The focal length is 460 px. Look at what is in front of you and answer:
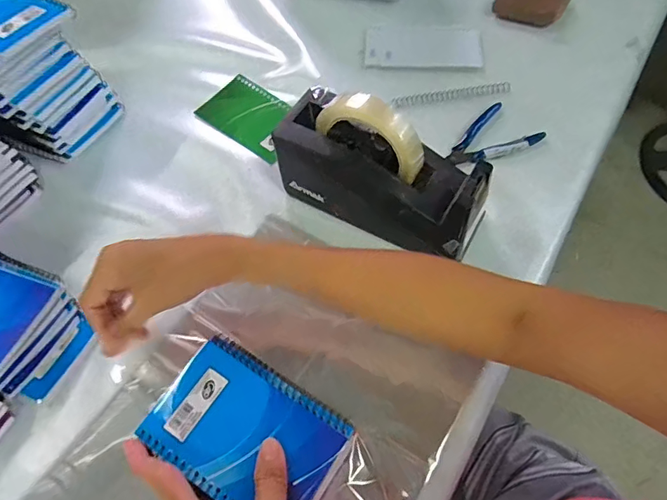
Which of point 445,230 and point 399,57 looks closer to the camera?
point 445,230

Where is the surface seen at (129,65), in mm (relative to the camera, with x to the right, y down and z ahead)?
(-261, -238, 615)

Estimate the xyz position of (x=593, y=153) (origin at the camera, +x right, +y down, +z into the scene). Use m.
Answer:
(0.299, -0.111, 0.514)

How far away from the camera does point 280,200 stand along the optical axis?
50.2 centimetres

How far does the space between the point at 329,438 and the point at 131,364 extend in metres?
0.199

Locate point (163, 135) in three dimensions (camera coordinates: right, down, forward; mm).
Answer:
(-199, -135, 561)

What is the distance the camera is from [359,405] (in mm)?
400

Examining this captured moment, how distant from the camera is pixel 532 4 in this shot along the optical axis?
0.625 metres

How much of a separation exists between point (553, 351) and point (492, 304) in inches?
1.91

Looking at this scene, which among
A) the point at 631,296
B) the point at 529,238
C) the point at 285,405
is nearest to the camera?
the point at 285,405

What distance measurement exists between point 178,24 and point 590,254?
47.21 inches

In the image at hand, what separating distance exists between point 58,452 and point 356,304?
10.64 inches

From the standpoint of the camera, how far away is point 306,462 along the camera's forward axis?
322 millimetres

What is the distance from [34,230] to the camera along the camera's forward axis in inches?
19.51

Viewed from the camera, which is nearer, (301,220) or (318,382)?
(318,382)

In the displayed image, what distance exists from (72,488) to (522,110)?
58.1cm

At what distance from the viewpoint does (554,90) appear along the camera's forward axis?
55.0 centimetres

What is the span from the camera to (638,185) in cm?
153.5

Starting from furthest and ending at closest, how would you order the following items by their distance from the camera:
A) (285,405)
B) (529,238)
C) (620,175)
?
(620,175), (529,238), (285,405)

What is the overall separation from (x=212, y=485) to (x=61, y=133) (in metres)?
0.417

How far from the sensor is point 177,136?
55.8cm

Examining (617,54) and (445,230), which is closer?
(445,230)

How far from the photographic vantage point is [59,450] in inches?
15.38
